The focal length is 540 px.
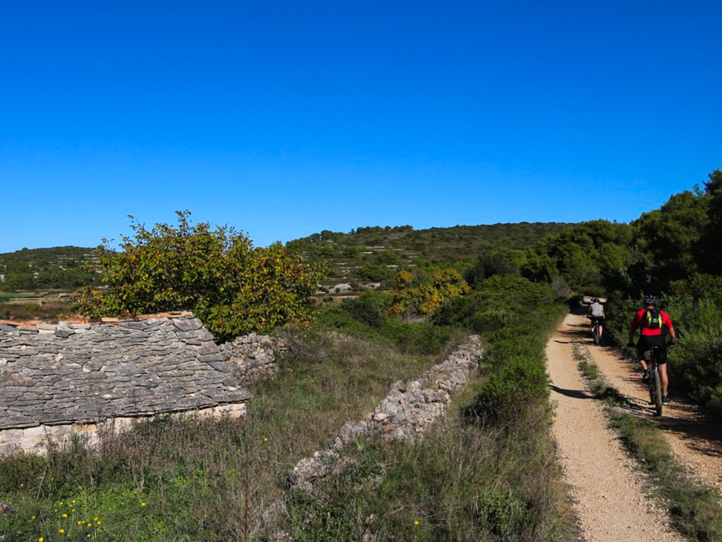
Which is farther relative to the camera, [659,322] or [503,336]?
[503,336]

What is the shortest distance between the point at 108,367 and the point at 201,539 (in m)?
6.21

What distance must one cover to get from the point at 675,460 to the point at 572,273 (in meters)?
42.9

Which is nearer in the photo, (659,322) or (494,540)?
(494,540)

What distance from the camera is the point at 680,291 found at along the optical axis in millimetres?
18085

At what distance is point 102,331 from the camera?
37.4 ft

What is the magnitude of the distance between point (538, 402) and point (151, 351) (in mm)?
7696

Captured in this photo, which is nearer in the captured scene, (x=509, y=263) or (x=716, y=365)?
(x=716, y=365)

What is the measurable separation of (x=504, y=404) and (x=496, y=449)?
1612mm

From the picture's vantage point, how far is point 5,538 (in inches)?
221

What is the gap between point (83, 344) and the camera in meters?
10.8

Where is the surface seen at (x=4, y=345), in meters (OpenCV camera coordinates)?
(-6.91, 1.45, 10.00)

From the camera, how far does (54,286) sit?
72.0 m

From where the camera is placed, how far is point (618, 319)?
2045 cm

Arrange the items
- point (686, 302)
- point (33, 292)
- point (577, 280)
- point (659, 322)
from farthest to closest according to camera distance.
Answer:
point (33, 292)
point (577, 280)
point (686, 302)
point (659, 322)

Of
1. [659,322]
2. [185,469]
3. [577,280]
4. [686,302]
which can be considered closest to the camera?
[185,469]

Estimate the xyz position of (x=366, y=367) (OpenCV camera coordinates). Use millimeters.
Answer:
(141, 3050, 17287)

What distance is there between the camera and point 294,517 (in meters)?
5.42

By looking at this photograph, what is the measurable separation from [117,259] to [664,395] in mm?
15800

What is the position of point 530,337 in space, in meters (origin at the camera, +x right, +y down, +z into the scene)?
(5.59, 2.22, 18.60)

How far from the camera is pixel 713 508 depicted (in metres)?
5.57

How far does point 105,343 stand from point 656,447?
996 centimetres

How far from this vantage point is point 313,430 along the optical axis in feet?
29.8
